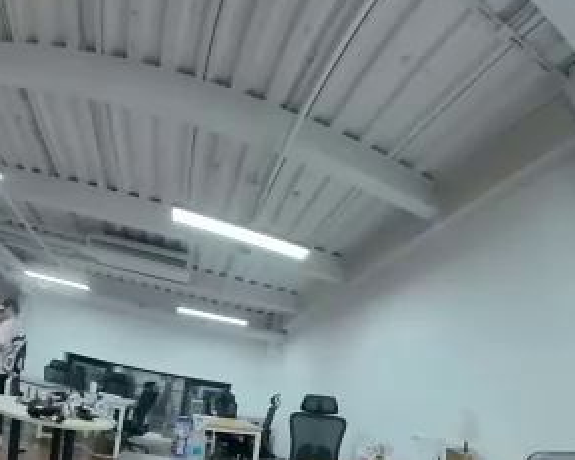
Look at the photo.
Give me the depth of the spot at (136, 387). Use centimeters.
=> About 491.8 centimeters
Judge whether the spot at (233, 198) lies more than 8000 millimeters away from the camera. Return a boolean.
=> False
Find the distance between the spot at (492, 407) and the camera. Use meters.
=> About 1.335 meters
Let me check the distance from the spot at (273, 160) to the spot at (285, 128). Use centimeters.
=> About 46.6 centimeters
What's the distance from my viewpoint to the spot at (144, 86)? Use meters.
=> About 2.013 meters
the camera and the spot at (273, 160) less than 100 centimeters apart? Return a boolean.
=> False
